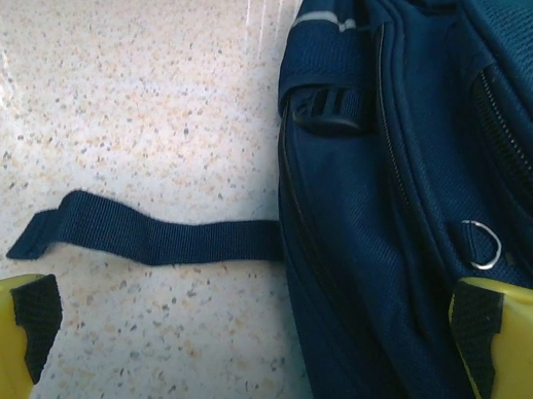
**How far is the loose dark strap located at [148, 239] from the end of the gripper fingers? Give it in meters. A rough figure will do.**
0.11 m from the fingertips.

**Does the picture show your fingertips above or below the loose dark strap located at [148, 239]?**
The fingertips appear below the loose dark strap located at [148, 239] in the picture.

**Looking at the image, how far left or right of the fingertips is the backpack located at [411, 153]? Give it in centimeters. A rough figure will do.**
Maybe 6 cm right.

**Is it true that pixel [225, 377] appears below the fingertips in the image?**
Yes.

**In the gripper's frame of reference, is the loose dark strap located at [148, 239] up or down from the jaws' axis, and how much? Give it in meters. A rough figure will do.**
Move 0.05 m down.

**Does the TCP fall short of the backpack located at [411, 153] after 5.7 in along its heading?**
no

